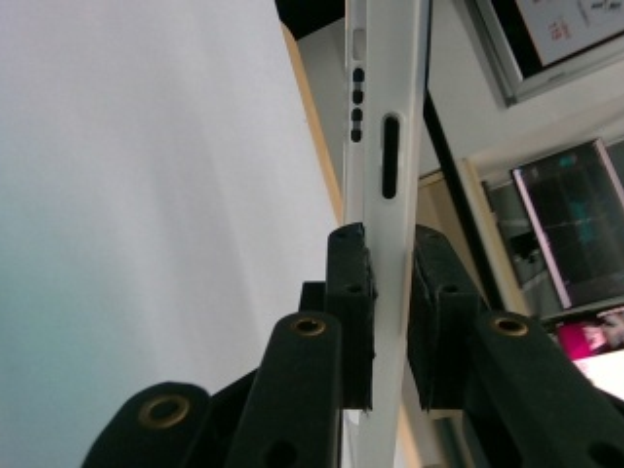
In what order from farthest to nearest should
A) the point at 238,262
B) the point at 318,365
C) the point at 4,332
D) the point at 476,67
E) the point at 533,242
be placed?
the point at 533,242
the point at 476,67
the point at 238,262
the point at 4,332
the point at 318,365

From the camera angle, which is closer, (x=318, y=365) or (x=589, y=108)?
(x=318, y=365)

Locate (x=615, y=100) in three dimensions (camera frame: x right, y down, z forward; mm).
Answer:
(942, -416, 1231)

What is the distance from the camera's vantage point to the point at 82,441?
0.560 ft

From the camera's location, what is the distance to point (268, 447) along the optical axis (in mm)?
47

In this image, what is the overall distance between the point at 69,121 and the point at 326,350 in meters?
0.21

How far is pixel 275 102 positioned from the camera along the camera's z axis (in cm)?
44.6

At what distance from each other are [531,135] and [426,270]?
4.881 feet

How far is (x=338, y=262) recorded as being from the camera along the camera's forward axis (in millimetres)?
84

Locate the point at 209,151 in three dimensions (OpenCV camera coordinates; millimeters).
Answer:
(-73, -60, 311)

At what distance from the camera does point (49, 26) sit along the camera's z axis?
0.740 feet

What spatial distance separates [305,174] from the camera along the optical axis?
0.45m

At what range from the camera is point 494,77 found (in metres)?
1.36

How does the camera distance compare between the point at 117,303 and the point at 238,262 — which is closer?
the point at 117,303

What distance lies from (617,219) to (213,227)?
1.78m

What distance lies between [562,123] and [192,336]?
1.46m

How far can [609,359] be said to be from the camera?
58.13 inches
